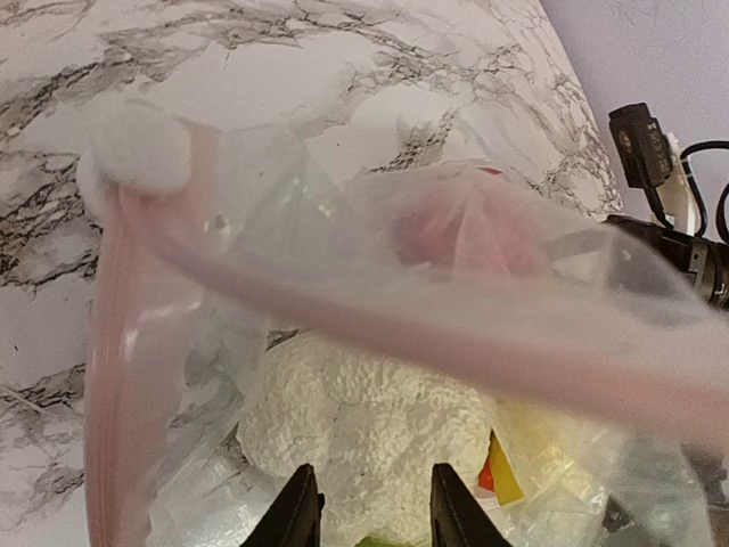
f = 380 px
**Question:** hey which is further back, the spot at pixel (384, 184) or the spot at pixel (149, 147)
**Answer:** The spot at pixel (384, 184).

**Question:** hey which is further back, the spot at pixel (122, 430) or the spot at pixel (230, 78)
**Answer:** The spot at pixel (230, 78).

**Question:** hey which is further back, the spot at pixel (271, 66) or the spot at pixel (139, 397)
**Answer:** The spot at pixel (271, 66).

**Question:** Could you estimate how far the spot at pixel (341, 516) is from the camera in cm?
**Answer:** 12.1 cm.

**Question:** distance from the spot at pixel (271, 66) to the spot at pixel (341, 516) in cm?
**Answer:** 22.0 cm.

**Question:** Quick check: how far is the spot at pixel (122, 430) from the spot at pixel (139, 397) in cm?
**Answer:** 1.6 cm.

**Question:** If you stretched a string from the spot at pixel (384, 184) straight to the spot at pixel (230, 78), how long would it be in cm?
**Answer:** 10.6 cm.

